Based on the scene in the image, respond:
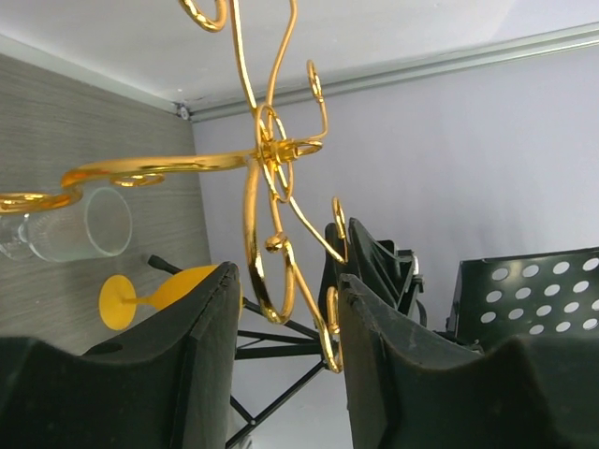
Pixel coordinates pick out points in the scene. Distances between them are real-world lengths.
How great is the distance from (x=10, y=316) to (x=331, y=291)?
0.323m

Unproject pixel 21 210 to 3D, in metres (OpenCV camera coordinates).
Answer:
(-0.201, -0.010, 0.289)

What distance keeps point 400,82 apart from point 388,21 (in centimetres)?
22.8

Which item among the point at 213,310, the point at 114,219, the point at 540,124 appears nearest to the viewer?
the point at 213,310

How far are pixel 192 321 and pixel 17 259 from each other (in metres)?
0.418

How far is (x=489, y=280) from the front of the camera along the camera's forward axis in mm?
557

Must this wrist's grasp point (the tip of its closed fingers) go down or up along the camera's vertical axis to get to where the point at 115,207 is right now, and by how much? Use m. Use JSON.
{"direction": "up", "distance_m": 0.036}

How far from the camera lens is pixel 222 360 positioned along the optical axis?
115 mm

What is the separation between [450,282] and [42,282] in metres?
0.677

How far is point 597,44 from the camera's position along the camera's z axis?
70.1 centimetres

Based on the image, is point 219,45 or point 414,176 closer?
point 219,45

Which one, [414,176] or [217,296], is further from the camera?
[414,176]

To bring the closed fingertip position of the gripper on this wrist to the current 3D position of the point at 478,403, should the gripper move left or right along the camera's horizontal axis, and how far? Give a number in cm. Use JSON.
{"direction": "right", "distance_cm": 2.4}

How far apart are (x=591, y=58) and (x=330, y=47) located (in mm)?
473

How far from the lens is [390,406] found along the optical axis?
0.070 meters

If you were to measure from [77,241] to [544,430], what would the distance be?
40.0 cm

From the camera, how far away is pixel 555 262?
21.63 inches

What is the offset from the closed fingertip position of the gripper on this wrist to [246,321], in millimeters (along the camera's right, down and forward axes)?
(-111, 191, 726)

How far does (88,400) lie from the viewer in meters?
0.047

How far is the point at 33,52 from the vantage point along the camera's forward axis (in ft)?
1.546

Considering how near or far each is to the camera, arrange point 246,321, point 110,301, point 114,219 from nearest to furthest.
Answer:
point 114,219, point 110,301, point 246,321

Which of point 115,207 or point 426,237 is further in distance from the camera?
point 426,237

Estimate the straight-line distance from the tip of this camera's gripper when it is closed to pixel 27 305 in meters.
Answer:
0.392

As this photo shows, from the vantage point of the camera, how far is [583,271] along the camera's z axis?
1.850 feet

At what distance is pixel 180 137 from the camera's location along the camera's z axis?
77.5 cm

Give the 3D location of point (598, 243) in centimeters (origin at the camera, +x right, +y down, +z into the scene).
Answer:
(54.3, 3.5, 72.9)

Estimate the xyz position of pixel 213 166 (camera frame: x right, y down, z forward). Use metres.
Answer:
(-0.049, -0.034, 0.233)
